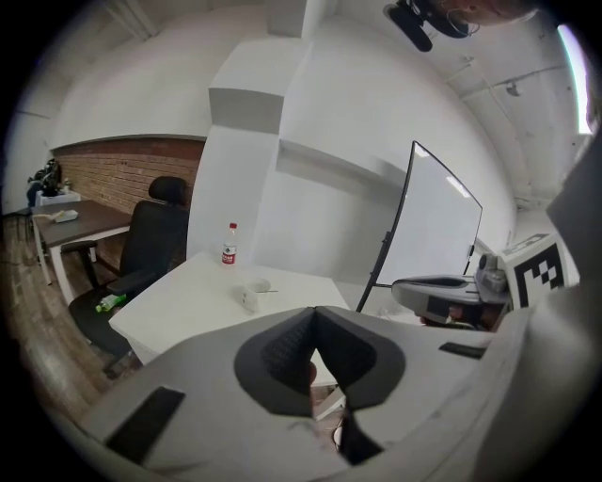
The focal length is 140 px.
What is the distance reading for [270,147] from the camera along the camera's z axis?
62.7cm

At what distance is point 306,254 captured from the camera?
0.97 meters

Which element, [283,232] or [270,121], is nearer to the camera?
[270,121]

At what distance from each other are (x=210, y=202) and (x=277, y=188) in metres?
0.40

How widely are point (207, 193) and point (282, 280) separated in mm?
597

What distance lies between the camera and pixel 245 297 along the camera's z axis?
41.7 cm

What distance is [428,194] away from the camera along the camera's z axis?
0.68 metres

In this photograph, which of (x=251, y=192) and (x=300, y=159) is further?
(x=300, y=159)

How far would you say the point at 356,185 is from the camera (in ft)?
2.98

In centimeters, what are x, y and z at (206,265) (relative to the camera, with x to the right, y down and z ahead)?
(-46.1, 12.7, 57.2)

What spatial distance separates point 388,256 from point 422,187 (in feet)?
1.51

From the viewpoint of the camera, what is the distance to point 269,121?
55.9cm

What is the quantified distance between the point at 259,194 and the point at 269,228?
0.892 ft

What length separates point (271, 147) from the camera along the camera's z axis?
628 millimetres

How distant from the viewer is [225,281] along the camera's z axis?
1.731ft

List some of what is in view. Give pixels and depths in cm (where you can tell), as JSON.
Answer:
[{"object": "black office chair", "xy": [141, 254]}, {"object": "water bottle", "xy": [229, 243]}, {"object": "black stand", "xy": [386, 243], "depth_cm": 69.5}]

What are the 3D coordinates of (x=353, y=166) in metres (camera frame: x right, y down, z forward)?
(0.284, -0.437, 0.778)

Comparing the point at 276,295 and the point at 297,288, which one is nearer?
the point at 276,295
